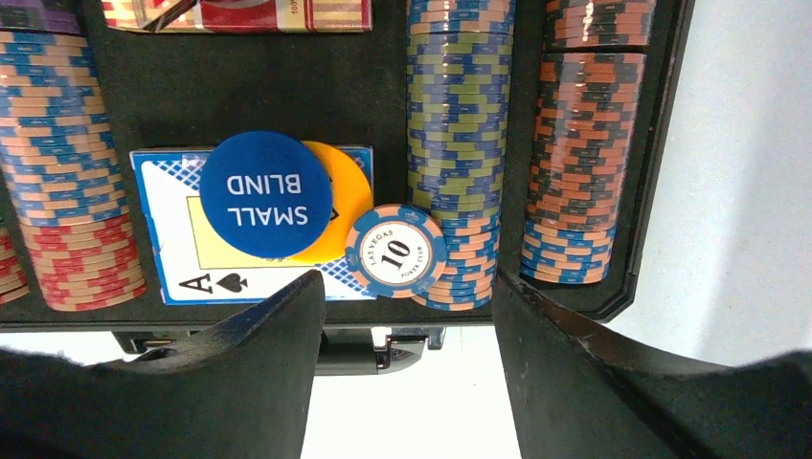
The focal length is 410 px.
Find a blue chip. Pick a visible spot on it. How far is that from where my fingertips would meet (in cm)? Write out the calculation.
Where the fingertips would meet: pixel (407, 278), depth: about 14.9 cm
Blue chip: pixel (266, 191), depth: about 15.1 cm
Forward = object depth - fingertip depth = 15.1 - 14.9 = 0.2 cm
Right of the fingertips: about -5.2 cm
Down from the fingertips: about -3.2 cm
Straight-line distance = sqrt(forward^2 + right^2 + down^2) = sqrt(0.2^2 + (-5.2)^2 + (-3.2)^2) = 6.1 cm
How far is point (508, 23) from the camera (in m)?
0.140
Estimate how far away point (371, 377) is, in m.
0.266
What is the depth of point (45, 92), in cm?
14.0
